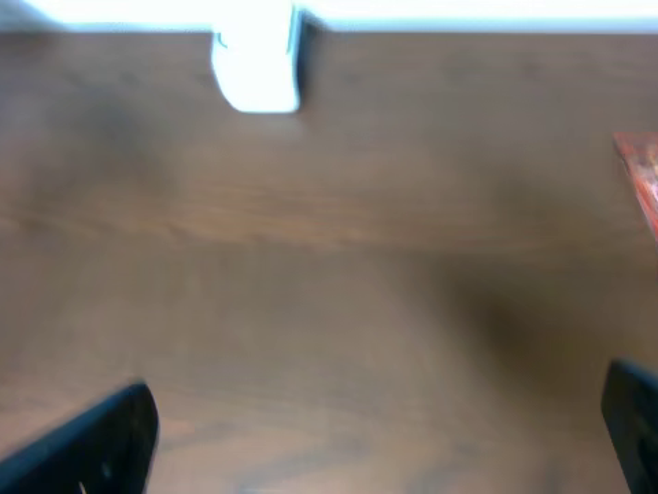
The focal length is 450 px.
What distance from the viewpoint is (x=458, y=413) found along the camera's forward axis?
0.355 meters

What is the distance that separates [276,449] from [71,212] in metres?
0.355

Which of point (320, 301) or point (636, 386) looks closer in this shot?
point (636, 386)

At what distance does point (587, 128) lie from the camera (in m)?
0.474

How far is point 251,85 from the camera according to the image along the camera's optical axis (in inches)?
20.32

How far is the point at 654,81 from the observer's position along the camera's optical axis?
19.37 inches

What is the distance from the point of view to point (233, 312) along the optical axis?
1.413 ft

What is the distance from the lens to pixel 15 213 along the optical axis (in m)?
0.532

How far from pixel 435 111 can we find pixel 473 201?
0.132 metres

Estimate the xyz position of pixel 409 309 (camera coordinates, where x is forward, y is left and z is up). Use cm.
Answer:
(40.5, -7.4, -5.7)

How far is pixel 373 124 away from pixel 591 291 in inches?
11.62

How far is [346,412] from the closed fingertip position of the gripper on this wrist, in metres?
0.294

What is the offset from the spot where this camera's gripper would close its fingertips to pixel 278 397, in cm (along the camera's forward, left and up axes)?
(29.1, 5.0, -9.4)

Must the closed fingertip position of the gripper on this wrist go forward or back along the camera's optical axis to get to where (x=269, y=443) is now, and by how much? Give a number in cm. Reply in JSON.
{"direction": "forward", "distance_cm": 27.3}

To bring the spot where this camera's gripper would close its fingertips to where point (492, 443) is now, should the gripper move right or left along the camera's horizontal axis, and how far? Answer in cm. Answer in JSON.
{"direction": "right", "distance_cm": 12.2}

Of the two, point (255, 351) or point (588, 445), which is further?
point (255, 351)

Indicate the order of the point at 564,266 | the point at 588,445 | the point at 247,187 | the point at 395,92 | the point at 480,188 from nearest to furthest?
the point at 588,445
the point at 564,266
the point at 480,188
the point at 247,187
the point at 395,92

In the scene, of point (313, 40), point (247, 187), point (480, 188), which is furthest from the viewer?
point (313, 40)

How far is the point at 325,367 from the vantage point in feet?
1.285

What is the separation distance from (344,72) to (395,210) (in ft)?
0.732

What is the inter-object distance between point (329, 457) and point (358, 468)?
0.080 feet

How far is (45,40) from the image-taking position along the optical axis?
692 mm

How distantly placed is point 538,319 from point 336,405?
0.192m

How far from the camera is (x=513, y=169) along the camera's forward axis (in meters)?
0.462

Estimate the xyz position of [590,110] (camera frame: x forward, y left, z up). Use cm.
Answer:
(48.6, -30.1, 15.7)

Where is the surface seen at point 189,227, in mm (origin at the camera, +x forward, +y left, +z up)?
(487, 147, 21)
